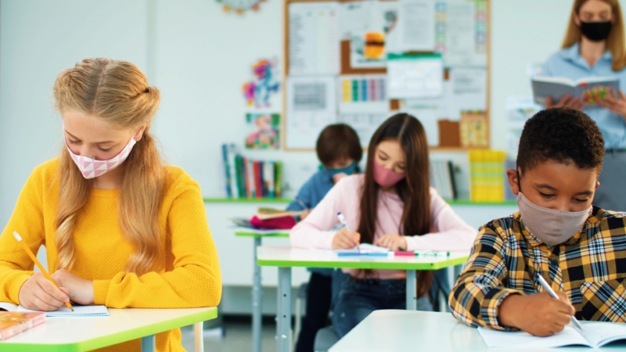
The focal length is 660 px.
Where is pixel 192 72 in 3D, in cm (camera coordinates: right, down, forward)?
(-91, -78, 496)

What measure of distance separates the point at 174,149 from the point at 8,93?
1269mm

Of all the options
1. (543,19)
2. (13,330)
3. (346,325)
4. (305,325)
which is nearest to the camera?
(13,330)

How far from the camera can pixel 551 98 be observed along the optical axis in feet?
9.07

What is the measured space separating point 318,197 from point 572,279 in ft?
7.59

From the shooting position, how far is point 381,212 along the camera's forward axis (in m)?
2.74

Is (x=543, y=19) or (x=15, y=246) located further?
(x=543, y=19)

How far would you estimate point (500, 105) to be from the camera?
15.1 ft

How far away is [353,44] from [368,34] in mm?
134

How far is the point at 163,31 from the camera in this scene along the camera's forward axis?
16.4 feet

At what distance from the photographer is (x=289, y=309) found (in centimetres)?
236

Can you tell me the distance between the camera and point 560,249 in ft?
4.65

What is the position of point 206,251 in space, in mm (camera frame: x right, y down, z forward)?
(-251, 178, 1547)

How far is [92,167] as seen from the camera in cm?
155

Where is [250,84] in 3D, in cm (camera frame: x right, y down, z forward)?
(-47, -68, 490)

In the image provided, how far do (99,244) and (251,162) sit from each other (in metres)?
3.17

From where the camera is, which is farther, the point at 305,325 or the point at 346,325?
the point at 305,325

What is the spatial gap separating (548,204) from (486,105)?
3.39 m

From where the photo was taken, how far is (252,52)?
4.89 m

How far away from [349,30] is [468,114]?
1.05 meters

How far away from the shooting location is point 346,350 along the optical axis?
1.04 metres

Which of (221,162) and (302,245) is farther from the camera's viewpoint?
(221,162)

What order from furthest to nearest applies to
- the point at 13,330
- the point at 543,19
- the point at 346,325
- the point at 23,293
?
1. the point at 543,19
2. the point at 346,325
3. the point at 23,293
4. the point at 13,330
